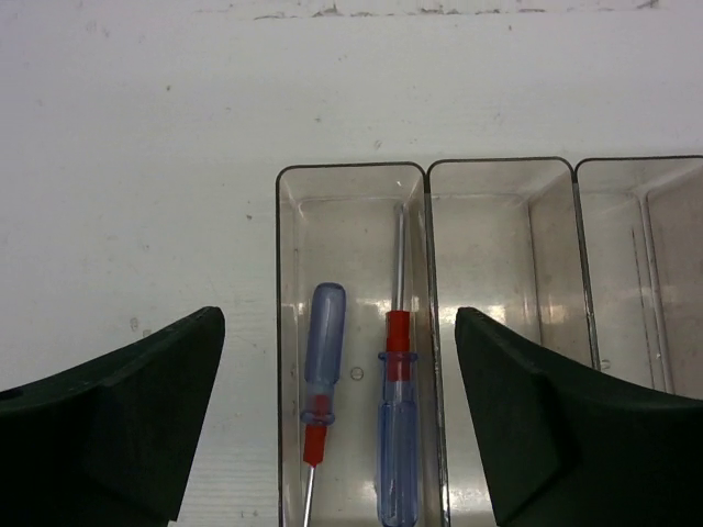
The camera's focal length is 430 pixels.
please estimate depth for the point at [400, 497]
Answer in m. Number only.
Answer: 0.214
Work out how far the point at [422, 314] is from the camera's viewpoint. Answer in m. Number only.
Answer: 0.242
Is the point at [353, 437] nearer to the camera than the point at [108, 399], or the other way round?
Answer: point at [108, 399]
